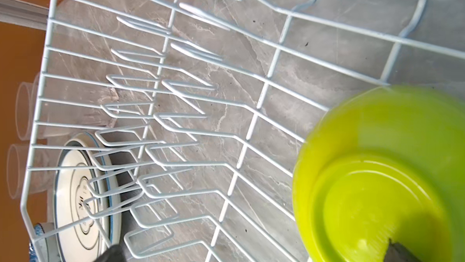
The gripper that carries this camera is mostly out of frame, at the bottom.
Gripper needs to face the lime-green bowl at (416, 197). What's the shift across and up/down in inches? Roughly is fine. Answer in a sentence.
To aim the arm at the lime-green bowl at (416, 197), jog it 2 inches right and 1 inch up.

